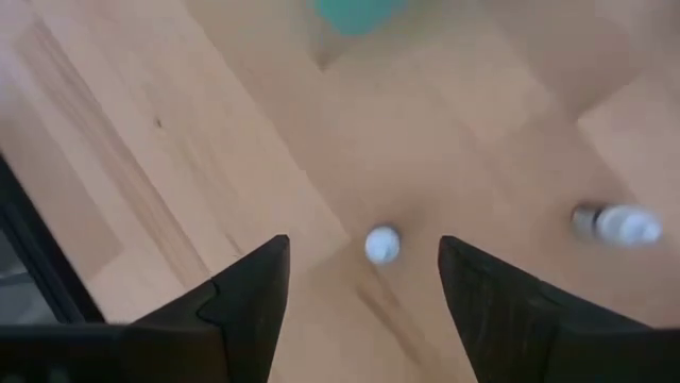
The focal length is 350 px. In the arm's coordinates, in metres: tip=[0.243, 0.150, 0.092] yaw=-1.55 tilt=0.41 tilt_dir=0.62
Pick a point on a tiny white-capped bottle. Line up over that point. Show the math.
Tiny white-capped bottle: at (381, 244)
Going straight down, the gripper lands at: (397, 218)
Offset right in the picture ≈ -0.005 m
Offset up in the picture ≈ -0.010 m
Picture right, in the arm's axes = (cos(yaw), sin(yaw)) = (cos(-1.55), sin(-1.55)) = (0.021, -1.000)
Picture up, in the arm's axes = (-sin(yaw), cos(yaw)) = (1.000, 0.021)
Move = offset right × picture right + offset up × picture up = -0.005 × (0.021, -1.000) + (-0.010) × (1.000, 0.021) = (-0.010, 0.005) m
Goal = tip + move = (0.243, 0.150) + (-0.010, 0.005) = (0.233, 0.155) m
Distance to move = √((-0.010)² + 0.005²) = 0.011 m
Lined up already (within 0.02 m)? 0.011 < 0.02, so yes
